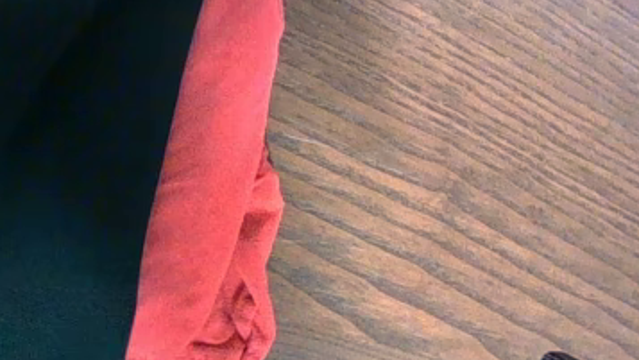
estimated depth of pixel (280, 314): 233 millimeters.
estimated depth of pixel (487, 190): 275 millimeters.
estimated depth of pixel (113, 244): 185 millimeters.
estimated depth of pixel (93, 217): 180 millimeters.
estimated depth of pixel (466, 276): 271 millimeters.
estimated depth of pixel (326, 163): 239 millimeters.
